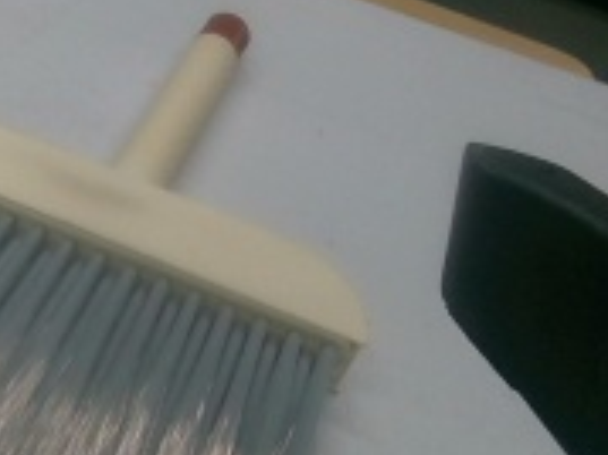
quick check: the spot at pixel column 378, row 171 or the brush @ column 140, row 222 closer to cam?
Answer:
The brush @ column 140, row 222.
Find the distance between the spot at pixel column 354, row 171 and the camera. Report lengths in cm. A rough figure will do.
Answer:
Approximately 31 centimetres.
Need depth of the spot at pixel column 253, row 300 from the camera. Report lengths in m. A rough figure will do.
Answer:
Approximately 0.20 metres.
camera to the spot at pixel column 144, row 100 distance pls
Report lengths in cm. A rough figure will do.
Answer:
Approximately 30 centimetres.
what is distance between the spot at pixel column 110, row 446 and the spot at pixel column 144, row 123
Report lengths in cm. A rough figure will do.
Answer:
Approximately 14 centimetres.
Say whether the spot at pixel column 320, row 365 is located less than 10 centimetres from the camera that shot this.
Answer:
No.
